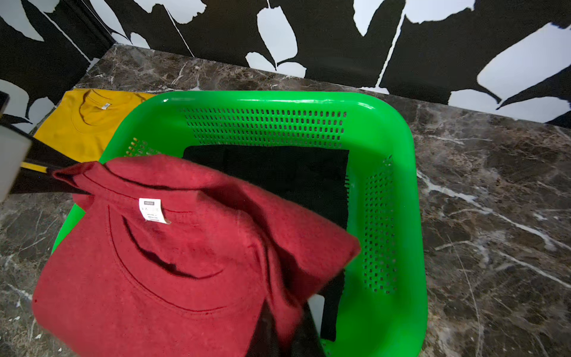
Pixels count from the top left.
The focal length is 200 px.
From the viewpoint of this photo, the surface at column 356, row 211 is 27.5 centimetres away.
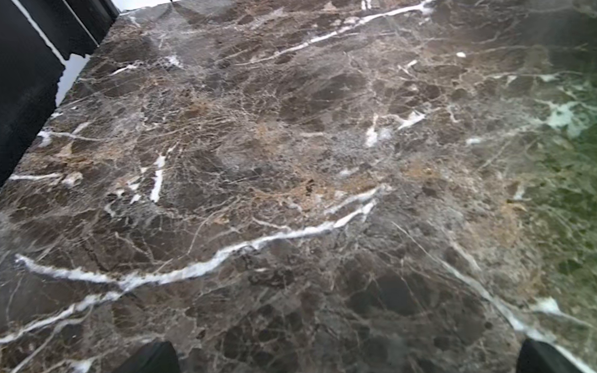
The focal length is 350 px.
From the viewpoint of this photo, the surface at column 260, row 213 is 21.5 centimetres away.
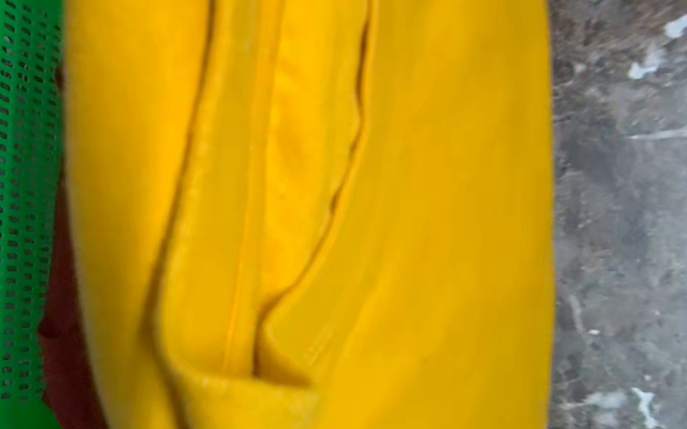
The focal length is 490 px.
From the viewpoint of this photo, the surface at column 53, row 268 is 28.4 centimetres away.
